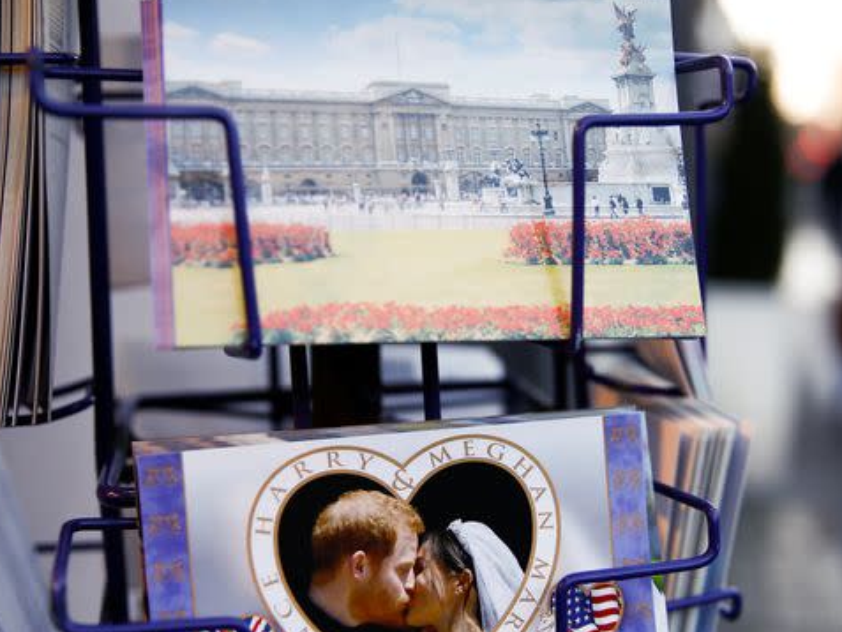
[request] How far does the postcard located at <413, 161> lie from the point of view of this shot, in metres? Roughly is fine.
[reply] 0.50
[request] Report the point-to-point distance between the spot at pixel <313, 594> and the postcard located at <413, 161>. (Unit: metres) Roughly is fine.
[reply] 0.12
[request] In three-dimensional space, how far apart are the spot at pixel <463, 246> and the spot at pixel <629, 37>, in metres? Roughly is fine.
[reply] 0.08
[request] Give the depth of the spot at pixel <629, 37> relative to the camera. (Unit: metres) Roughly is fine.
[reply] 0.53
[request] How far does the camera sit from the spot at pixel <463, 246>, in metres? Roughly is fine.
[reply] 0.50
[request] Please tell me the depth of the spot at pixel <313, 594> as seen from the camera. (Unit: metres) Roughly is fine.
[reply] 0.50
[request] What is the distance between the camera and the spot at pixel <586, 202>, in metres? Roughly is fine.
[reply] 0.52
